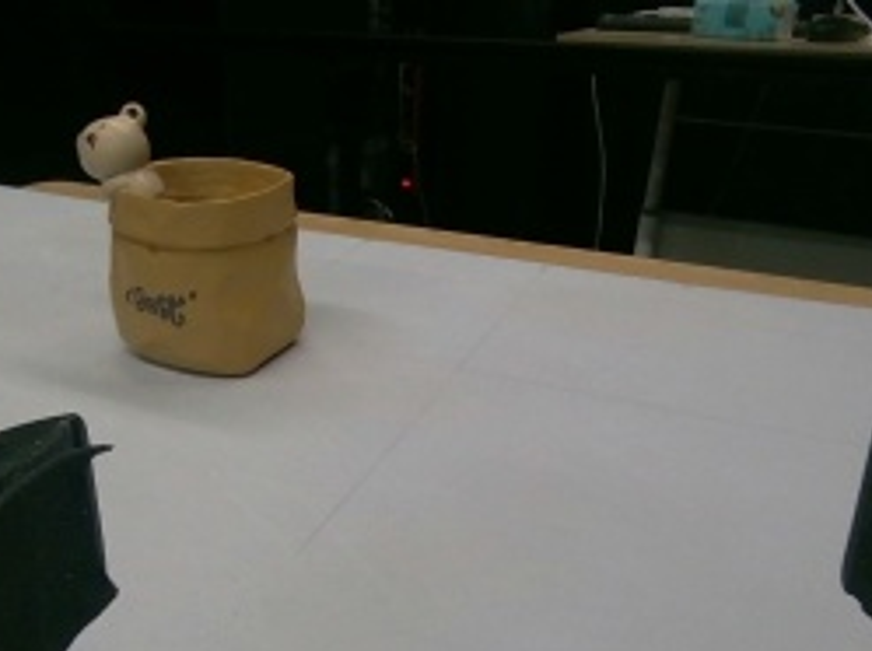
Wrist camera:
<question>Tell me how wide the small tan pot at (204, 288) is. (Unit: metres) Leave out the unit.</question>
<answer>0.076</answer>
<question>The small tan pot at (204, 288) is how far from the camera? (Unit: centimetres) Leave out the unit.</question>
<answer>30.5</answer>
